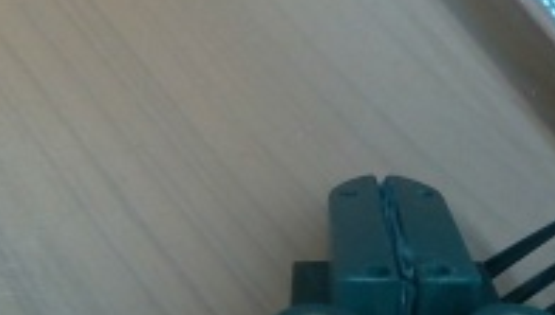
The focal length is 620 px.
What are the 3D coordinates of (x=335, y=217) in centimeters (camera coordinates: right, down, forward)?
(0.8, 0.9, 8.7)

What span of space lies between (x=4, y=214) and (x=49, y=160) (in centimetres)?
1.2

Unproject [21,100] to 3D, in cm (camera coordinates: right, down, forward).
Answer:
(-4.7, -1.0, 11.8)

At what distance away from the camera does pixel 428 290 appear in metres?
0.072

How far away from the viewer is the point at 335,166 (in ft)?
0.379

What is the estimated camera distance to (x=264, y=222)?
11.3 centimetres

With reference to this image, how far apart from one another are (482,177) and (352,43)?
3.6 cm

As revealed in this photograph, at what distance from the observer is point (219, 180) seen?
0.115 m

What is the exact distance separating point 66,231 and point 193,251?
2.3cm

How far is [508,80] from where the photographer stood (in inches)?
4.64

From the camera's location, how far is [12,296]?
0.363ft

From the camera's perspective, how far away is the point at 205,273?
11.1 cm

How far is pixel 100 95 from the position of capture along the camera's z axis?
11.8 centimetres

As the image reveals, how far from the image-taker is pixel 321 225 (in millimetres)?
113

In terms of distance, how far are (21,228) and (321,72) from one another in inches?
2.43

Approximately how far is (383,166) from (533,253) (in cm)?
3.3

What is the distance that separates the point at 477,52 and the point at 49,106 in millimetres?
82

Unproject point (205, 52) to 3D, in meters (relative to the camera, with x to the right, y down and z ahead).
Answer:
(-0.013, -0.020, 0.120)
